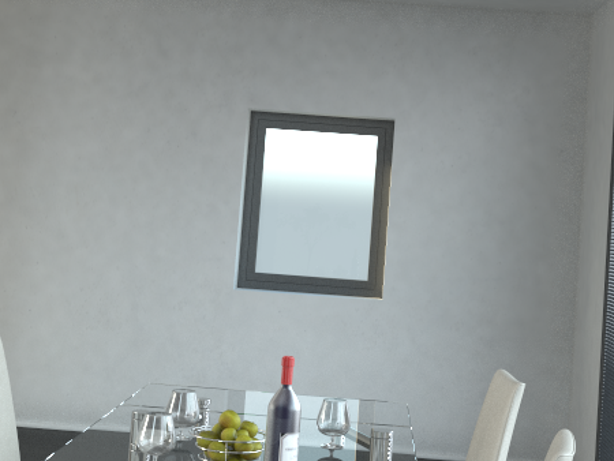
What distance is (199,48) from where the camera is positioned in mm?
7360

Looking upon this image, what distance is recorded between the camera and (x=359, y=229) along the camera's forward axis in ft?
24.7

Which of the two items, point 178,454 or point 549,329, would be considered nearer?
point 178,454

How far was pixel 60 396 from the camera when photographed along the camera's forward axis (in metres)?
7.43

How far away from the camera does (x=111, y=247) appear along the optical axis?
292 inches

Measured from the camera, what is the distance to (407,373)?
731 cm

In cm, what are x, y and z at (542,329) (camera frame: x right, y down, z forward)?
(141, 59, 726)

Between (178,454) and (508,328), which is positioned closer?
(178,454)

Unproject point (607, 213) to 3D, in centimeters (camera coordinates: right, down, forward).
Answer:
(159, -9, 636)

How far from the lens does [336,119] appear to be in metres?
7.52

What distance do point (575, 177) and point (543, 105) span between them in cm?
47

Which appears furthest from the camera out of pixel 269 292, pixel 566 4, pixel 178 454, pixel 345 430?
pixel 269 292

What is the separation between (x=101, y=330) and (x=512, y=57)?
298cm

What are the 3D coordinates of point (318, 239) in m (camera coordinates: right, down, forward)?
(0.07, 0.05, 7.55)

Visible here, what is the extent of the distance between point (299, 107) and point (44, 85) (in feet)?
5.15

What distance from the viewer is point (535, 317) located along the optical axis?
7.26 m

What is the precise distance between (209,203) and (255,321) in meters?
0.76

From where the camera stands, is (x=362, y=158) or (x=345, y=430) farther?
(x=362, y=158)

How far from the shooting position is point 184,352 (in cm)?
739

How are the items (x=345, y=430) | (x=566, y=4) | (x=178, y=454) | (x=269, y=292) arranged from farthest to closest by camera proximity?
(x=269, y=292) → (x=566, y=4) → (x=345, y=430) → (x=178, y=454)

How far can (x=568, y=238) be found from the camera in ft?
23.8

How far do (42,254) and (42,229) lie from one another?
148 mm

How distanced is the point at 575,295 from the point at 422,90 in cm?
153
